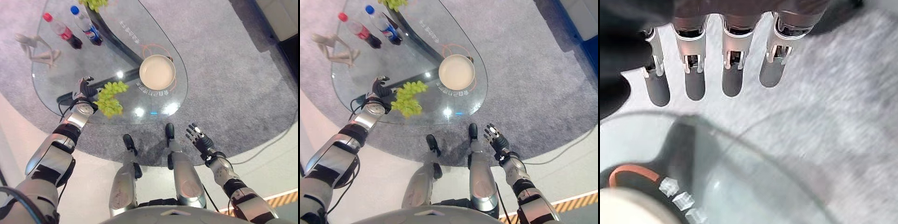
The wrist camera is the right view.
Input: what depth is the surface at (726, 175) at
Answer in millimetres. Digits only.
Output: 316
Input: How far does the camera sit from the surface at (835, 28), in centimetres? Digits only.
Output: 59.8
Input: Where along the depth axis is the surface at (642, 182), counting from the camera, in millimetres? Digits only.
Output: 343
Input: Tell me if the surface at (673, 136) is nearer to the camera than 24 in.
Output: yes
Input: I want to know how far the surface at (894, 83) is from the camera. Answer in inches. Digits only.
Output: 24.1
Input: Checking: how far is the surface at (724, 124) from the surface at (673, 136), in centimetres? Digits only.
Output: 42.1
